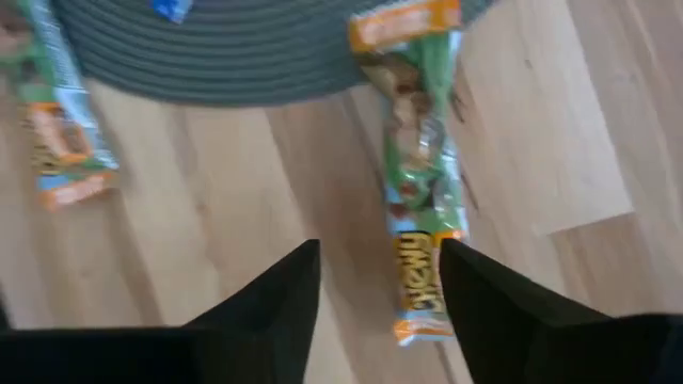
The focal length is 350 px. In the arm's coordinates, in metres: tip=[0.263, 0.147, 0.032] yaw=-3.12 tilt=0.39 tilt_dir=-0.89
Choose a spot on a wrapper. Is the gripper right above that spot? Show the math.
Wrapper: pixel (399, 37)
Spot straight below the gripper: (387, 240)
Offset right in the picture: about 0.003 m
Offset up in the picture: about 0.074 m
Picture right, in the arm's axes = (cos(yaw), sin(yaw)) = (cos(-3.12), sin(-3.12)) = (-1.000, -0.022)
Picture up, in the arm's axes = (-sin(yaw), cos(yaw)) = (0.022, -1.000)
Move = offset right * picture right + offset up * picture up = 0.003 * (-1.000, -0.022) + 0.074 * (0.022, -1.000) = (-0.001, -0.074) m
Goal = tip + move = (0.263, 0.147) + (-0.001, -0.074) = (0.262, 0.073) m
Distance to move = sqrt((-0.001)^2 + (-0.074)^2) = 0.074 m
Lined up (within 0.02 m)? 0.074 >= 0.02, so no
